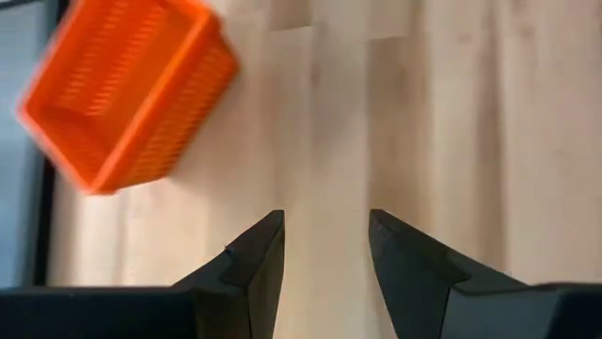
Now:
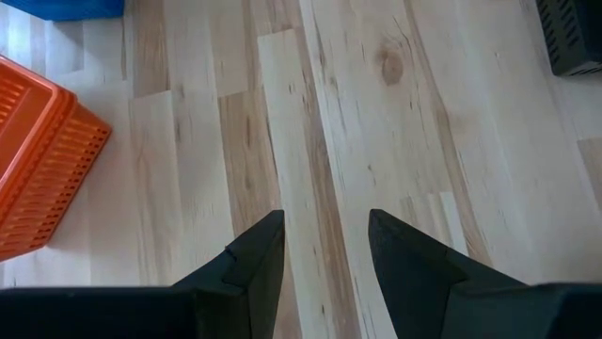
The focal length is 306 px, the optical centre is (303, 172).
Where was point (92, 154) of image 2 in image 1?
[220, 90]
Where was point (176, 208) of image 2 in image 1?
[302, 161]
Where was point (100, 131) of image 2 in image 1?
[231, 65]
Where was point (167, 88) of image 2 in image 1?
[309, 22]
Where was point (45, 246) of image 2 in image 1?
[166, 177]
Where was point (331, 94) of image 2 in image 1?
[522, 50]
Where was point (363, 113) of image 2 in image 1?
[567, 79]
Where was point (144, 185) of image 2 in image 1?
[269, 130]
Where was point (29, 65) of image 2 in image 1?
out of view
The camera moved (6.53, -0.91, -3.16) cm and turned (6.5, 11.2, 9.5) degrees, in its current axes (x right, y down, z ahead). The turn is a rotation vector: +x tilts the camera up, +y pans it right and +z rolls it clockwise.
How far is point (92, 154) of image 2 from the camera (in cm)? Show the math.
In image 1: (220, 90)
Lens distortion: small
Corrected for the turn = (220, 90) rotated by (-6.5, -11.2, -9.5) degrees = (144, 142)
Parallax in x = 144 − 92 = 52 px
Pixels from centre = 144 − 303 = -159 px
Depth = (focal length × move right − pixels from centre × move ahead) ÷ parallax = (306 × 6.53 − (-159) × (-3.16)) ÷ 52 = (1998.18 − 502.44) ÷ 52 = 1495.74 ÷ 52 = 28.8 cm
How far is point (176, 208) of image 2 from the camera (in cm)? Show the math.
In image 1: (302, 161)
Lens distortion: small
Corrected for the turn = (302, 161) rotated by (-6.5, -11.2, -9.5) degrees = (243, 201)
Parallax in x = 243 − 176 = 67 px
Pixels from centre = 243 − 303 = -60 px
Depth = (focal length × move right − pixels from centre × move ahead) ÷ parallax = (306 × 6.53 − (-60) × (-3.16)) ÷ 67 = (1998.18 − 189.6) ÷ 67 = 1808.58 ÷ 67 = 27.0 cm
